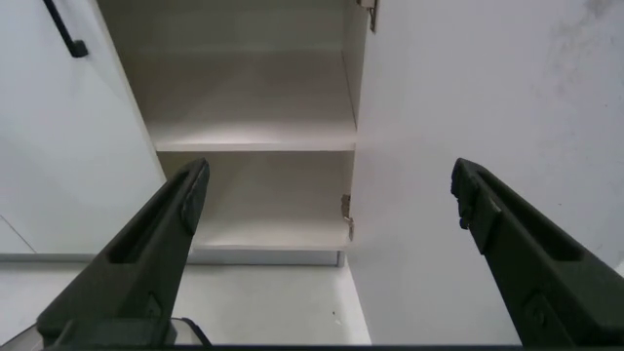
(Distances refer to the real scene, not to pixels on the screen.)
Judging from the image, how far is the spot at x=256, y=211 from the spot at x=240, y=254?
12.9 centimetres.

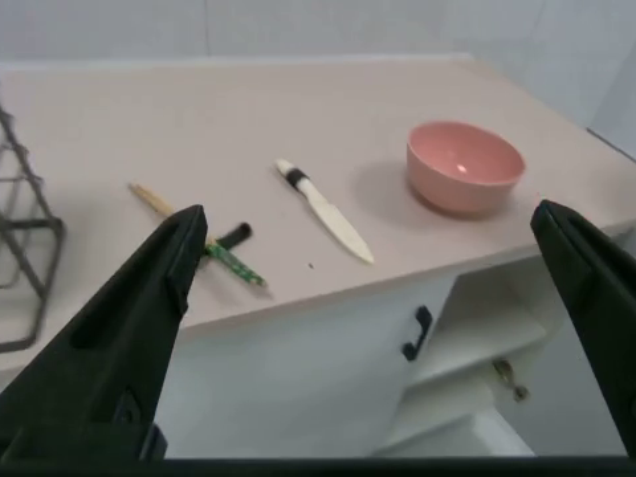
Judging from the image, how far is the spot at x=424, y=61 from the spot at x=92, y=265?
82.9 centimetres.

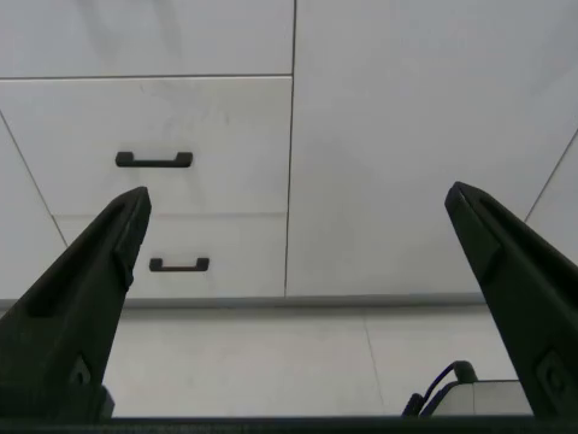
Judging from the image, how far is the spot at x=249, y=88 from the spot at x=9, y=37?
27.6 centimetres.

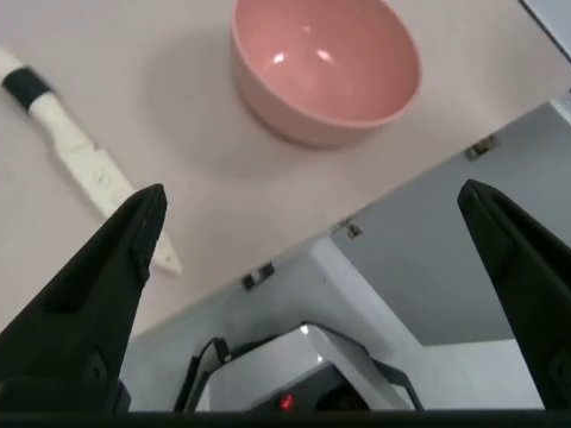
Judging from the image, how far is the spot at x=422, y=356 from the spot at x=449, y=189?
69.4 centimetres.

